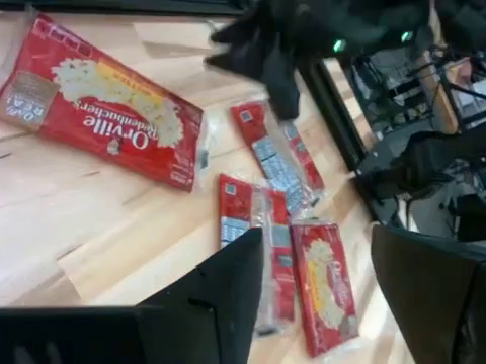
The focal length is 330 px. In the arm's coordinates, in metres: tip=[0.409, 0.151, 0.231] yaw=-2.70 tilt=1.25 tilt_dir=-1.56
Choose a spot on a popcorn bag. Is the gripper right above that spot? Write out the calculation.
Popcorn bag: at (64, 92)
Going straight down, the gripper lands at: (33, 349)
Gap right in the image ≈ -0.073 m (measured parallel to the ground, though from here the point appears right of the landing spot)
Gap up in the image ≈ 0.189 m
Image right, in the arm's axes = (cos(yaw), sin(yaw)) = (cos(-2.70), sin(-2.70)) = (-0.904, -0.427)
Image up, in the arm's axes = (-sin(yaw), cos(yaw)) = (0.427, -0.904)
Move = gap right × image right + gap up × image up = -0.073 × (-0.904, -0.427) + 0.189 × (0.427, -0.904) = (0.147, -0.140) m
Target = tip + move = (0.409, 0.151) + (0.147, -0.140) = (0.556, 0.011) m
Length of the move = √(0.147² + (-0.140)²) = 0.203 m
Lined up (within 0.02 m)? 0.203 ≥ 0.02, so no
